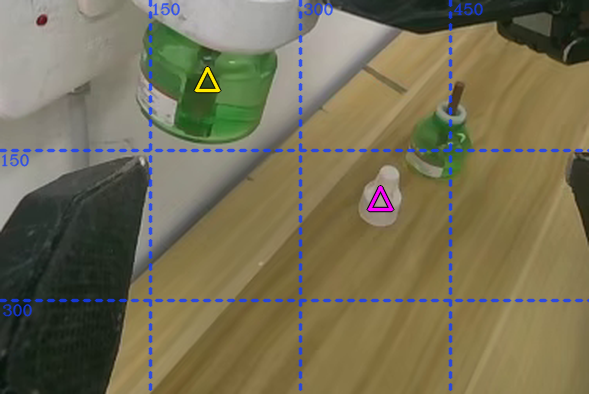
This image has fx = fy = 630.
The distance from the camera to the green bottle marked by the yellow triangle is 18 cm.
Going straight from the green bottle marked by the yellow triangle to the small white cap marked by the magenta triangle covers 25 cm.
